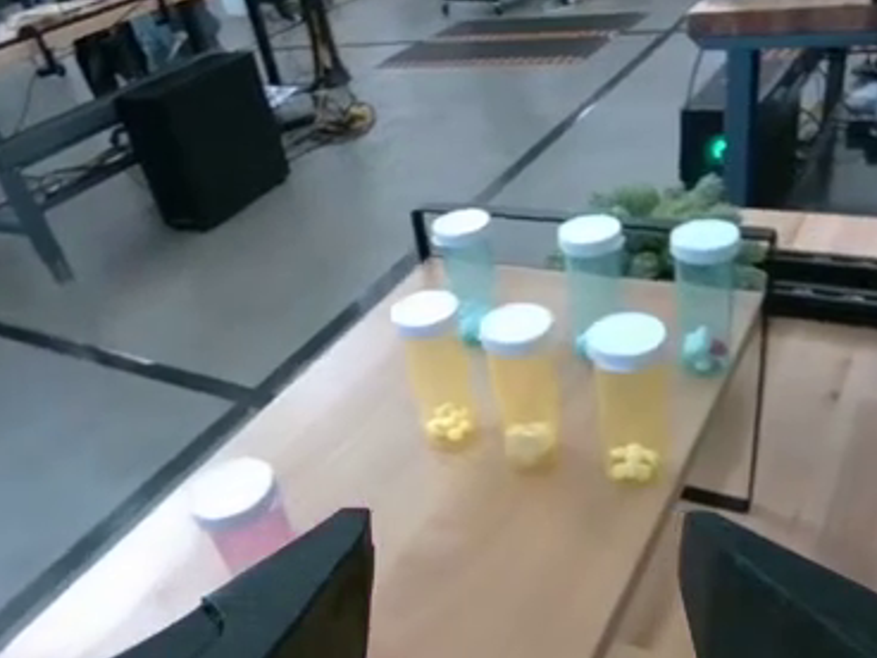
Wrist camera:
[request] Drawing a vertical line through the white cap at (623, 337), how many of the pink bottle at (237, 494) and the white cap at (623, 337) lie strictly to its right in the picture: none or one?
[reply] none
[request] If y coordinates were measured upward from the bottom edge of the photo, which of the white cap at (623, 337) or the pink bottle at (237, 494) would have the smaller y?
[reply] the pink bottle
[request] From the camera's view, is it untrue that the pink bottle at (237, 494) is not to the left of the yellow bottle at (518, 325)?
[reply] yes
